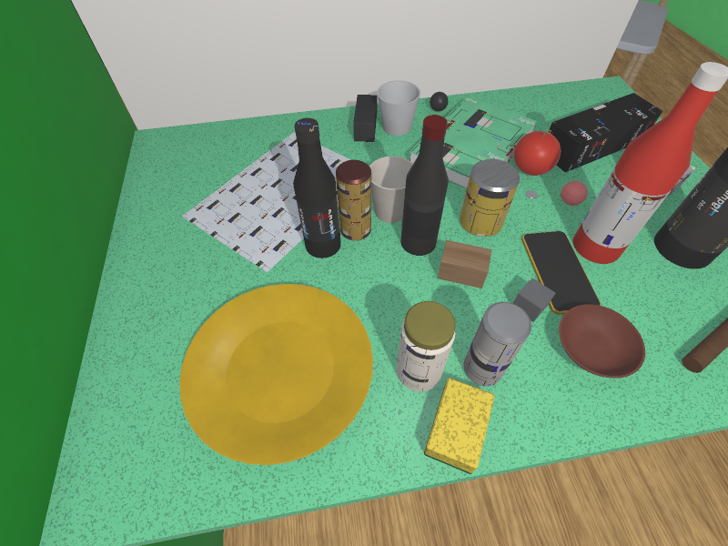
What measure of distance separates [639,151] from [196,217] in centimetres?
68.6

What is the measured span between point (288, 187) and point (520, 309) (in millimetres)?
491

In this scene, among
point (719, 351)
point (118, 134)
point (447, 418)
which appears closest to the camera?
point (447, 418)

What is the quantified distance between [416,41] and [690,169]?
589 mm

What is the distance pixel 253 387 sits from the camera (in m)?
0.57

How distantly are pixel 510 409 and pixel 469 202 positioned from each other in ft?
1.04

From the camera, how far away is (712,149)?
6.405ft

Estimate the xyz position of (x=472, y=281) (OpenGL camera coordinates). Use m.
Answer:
(0.166, -0.013, -0.651)

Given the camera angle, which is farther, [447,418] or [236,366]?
[236,366]

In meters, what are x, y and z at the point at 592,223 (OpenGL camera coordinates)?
(0.349, 0.076, -0.648)

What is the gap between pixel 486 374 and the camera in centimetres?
53.4

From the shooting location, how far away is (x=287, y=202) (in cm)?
77.4

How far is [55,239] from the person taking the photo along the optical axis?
57.9 cm

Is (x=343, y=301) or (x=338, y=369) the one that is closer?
(x=338, y=369)

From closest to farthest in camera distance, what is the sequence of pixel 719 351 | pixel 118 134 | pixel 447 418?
pixel 447 418
pixel 719 351
pixel 118 134

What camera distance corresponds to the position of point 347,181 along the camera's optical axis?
61.2 cm

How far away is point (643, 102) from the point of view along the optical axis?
0.83m

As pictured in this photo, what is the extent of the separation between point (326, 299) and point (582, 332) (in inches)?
14.63

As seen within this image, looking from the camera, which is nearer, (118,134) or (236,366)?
(236,366)

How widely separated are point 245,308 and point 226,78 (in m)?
0.57

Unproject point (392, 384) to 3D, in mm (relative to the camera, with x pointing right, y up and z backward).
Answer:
(38, -150, -571)

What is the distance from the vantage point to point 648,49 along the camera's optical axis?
1.60 meters

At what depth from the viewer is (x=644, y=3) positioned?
181.3 cm
